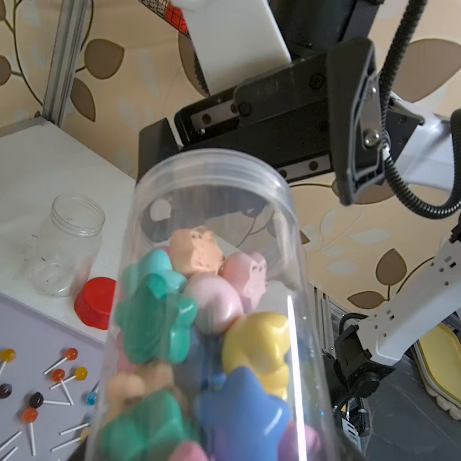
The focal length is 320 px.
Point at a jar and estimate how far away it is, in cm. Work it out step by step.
Pixel: (67, 247)
Edges: (50, 295), (83, 195)
Apparent size = √((83 - 50)² + (295 - 195)²) = 105 px
Actual size ≈ 13.8 cm
Depth = focal length × actual size / apparent size = 320 × 13.8 / 105 = 42.1 cm
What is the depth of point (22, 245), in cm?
47.4
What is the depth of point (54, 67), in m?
0.689
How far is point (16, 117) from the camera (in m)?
0.670
